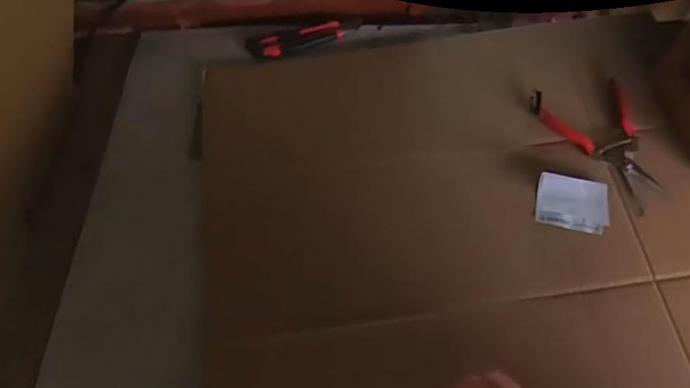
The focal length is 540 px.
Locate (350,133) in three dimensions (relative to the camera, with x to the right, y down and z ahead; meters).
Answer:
(0.008, -0.083, 0.744)

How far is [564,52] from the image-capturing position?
757mm

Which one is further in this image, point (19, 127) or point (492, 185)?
point (492, 185)

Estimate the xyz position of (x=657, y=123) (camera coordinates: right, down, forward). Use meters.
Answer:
(0.403, -0.091, 0.695)

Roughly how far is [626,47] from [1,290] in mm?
861

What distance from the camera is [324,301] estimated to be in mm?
649

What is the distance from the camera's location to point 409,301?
25.51 inches

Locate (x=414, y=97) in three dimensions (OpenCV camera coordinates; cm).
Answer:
(9.8, -13.7, 76.2)

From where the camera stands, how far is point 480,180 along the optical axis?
0.682 meters

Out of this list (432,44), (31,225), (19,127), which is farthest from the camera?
(432,44)

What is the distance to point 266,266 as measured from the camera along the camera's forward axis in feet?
2.116

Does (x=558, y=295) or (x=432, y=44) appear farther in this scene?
(x=432, y=44)

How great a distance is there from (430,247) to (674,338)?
10.84 inches

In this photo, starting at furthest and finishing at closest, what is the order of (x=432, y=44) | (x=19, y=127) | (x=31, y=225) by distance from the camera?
(x=432, y=44)
(x=31, y=225)
(x=19, y=127)

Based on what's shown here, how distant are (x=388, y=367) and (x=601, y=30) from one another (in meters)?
0.567

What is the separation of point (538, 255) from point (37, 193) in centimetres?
59.0

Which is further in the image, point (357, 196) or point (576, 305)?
point (357, 196)

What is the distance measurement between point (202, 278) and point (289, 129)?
23.6 cm

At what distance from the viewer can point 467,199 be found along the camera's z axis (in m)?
0.676

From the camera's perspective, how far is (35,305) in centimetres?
64.6

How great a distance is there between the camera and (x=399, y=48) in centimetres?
79.9

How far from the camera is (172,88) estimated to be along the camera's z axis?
0.758m

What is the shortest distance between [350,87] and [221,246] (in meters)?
0.299
